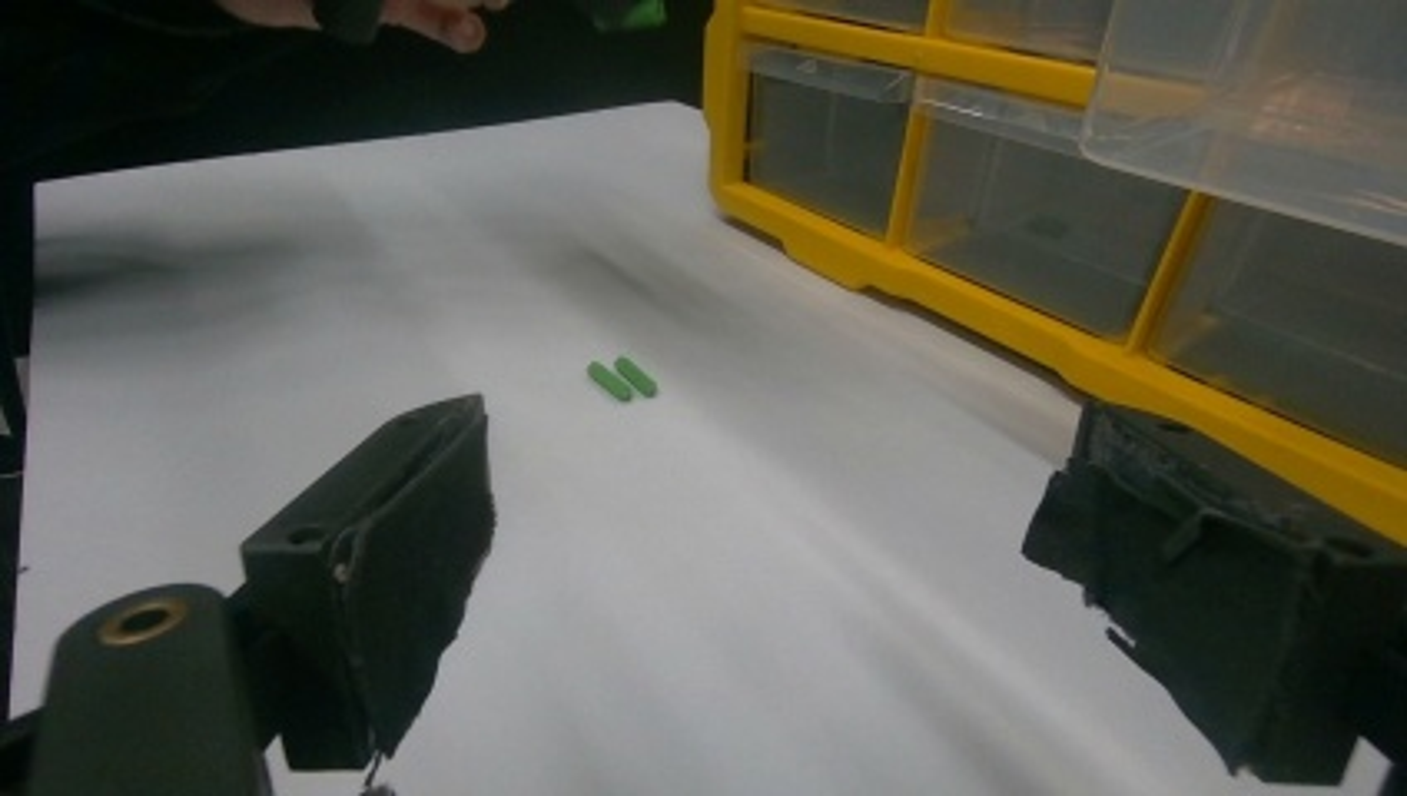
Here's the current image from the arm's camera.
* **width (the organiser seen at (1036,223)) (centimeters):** 11
